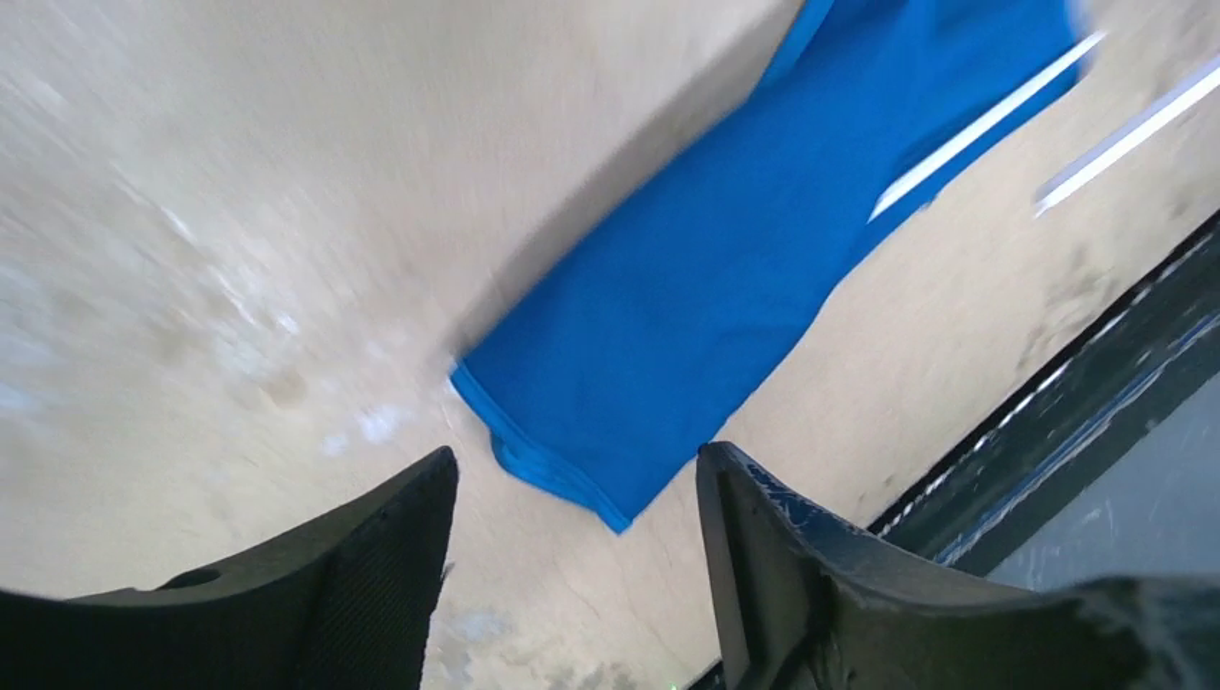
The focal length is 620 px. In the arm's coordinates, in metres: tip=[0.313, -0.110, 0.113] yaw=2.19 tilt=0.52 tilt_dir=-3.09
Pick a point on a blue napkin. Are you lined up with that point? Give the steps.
Blue napkin: at (638, 345)
Spot straight below the gripper: (528, 336)
Gap right in the image: about 0.041 m
Gap up in the image: about -0.008 m
Image right, in the arm's axes = (cos(yaw), sin(yaw)) = (cos(2.19), sin(2.19)) = (-0.580, 0.814)
Image up, in the arm's axes = (-sin(yaw), cos(yaw)) = (-0.814, -0.580)
Move = gap right * image right + gap up * image up = 0.041 * (-0.580, 0.814) + (-0.008) * (-0.814, -0.580) = (-0.017, 0.038) m
Goal = tip + move = (0.313, -0.110) + (-0.017, 0.038) = (0.296, -0.072) m
Distance to move = sqrt((-0.017)^2 + 0.038^2) = 0.042 m
Lined up (within 0.02 m)? 0.042 >= 0.02, so no
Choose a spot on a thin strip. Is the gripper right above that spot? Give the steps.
Thin strip: at (1069, 58)
Spot straight below the gripper: (528, 336)
Gap right in the image: about 0.201 m
Gap up in the image: about 0.095 m
Image right, in the arm's axes = (cos(yaw), sin(yaw)) = (cos(2.19), sin(2.19)) = (-0.580, 0.814)
Image up, in the arm's axes = (-sin(yaw), cos(yaw)) = (-0.814, -0.580)
Move = gap right * image right + gap up * image up = 0.201 * (-0.580, 0.814) + 0.095 * (-0.814, -0.580) = (-0.194, 0.109) m
Goal = tip + move = (0.313, -0.110) + (-0.194, 0.109) = (0.119, -0.001) m
Distance to move = sqrt((-0.194)^2 + 0.109^2) = 0.223 m
Lined up (within 0.02 m)? 0.223 >= 0.02, so no
